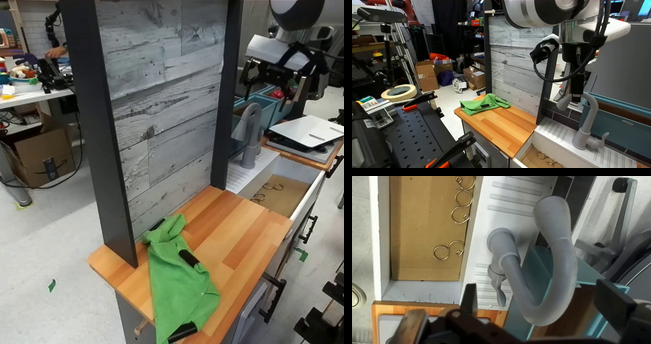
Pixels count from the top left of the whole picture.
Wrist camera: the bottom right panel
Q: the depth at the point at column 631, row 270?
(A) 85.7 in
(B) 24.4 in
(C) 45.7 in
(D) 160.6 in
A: B
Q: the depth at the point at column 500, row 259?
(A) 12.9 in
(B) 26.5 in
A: A
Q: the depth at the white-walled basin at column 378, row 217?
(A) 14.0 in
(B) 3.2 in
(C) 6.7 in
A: A
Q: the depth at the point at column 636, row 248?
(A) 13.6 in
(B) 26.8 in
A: B
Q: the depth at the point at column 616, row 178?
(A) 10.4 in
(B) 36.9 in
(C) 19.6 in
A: B
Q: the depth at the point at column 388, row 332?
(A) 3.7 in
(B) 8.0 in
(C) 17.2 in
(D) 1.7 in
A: C
